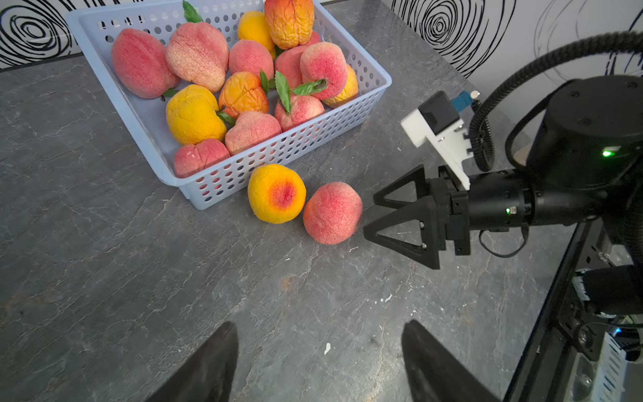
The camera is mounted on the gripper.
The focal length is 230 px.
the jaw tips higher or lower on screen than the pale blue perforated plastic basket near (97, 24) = Lower.
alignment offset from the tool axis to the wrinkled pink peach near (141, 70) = 8.8 inches to the left and 3.9 inches up.
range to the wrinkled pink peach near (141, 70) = 11.1 inches.
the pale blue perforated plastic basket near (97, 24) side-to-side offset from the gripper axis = 10.7 inches to the left.
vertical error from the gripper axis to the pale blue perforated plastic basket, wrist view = 5.8 inches up.
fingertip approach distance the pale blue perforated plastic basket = 10.8 inches.
